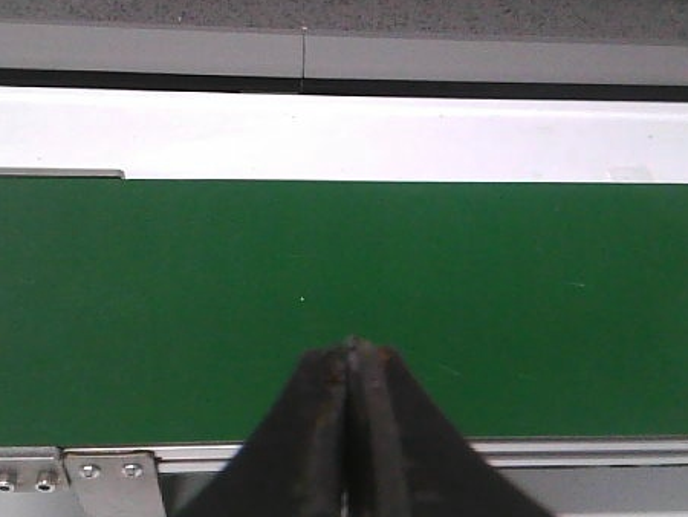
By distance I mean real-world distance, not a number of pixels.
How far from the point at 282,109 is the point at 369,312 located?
24.7 cm

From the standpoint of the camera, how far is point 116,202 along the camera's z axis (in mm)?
375

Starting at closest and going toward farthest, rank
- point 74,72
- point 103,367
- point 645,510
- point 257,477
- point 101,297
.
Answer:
point 257,477 < point 103,367 < point 101,297 < point 645,510 < point 74,72

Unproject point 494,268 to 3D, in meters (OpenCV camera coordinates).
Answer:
(0.072, 0.005, 0.361)

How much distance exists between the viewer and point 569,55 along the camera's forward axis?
547 mm

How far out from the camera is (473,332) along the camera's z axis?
0.34 meters

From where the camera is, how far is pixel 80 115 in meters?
0.52

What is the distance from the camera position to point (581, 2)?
0.50m

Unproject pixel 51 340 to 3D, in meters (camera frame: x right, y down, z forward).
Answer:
(-0.124, 0.034, 0.319)

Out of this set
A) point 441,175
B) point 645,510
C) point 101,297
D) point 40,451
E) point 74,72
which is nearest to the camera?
point 40,451

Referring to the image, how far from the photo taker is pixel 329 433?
0.297 ft

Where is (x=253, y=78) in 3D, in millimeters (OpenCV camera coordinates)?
(-68, -134, 554)

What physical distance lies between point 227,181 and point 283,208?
0.04m

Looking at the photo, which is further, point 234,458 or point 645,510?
point 645,510

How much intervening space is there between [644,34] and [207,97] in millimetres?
313

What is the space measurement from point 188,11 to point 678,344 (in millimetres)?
357

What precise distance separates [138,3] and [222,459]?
321 millimetres

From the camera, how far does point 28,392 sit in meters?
0.30

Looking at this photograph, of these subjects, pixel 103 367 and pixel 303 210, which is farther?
pixel 303 210

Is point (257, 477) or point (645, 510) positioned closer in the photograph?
point (257, 477)

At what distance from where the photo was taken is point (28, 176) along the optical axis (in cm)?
38.2

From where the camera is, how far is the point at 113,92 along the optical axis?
1.768 feet

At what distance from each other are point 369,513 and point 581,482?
1.013 feet
